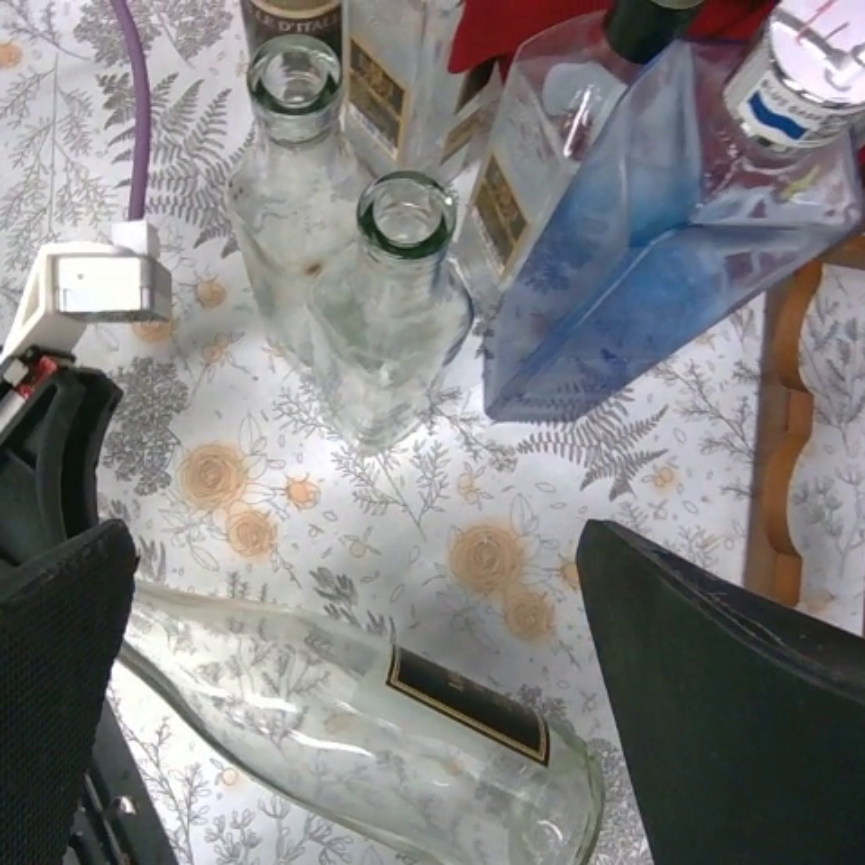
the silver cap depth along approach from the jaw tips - 4.2 inches.
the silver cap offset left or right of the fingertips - 4.3 inches right.
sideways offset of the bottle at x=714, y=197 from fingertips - 3.8 inches right.
